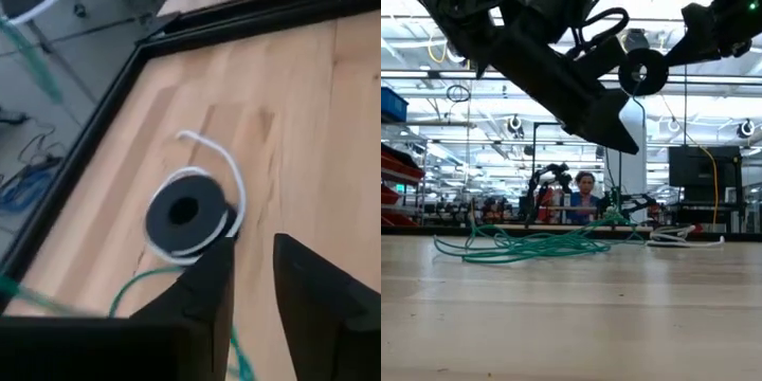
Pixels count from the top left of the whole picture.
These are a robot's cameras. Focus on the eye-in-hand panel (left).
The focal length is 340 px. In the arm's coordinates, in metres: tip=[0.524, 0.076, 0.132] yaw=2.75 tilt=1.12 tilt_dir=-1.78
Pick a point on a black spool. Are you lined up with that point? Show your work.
Black spool: pixel (185, 212)
Going straight down, the gripper lands at: (319, 365)
Gap right in the image ≈ -0.078 m
Gap up in the image ≈ 0.111 m
Image right, in the arm's axes = (cos(yaw), sin(yaw)) = (cos(2.75), sin(2.75)) = (-0.924, 0.382)
Image up, in the arm's axes = (-sin(yaw), cos(yaw)) = (-0.382, -0.924)
Move = gap right × image right + gap up × image up = -0.078 × (-0.924, 0.382) + 0.111 × (-0.382, -0.924) = (0.030, -0.132) m
Goal = tip + move = (0.524, 0.076) + (0.030, -0.132) = (0.554, -0.056) m
Distance to move = √(0.030² + (-0.132)²) = 0.135 m
Lined up (within 0.02 m)? 0.135 ≥ 0.02, so no
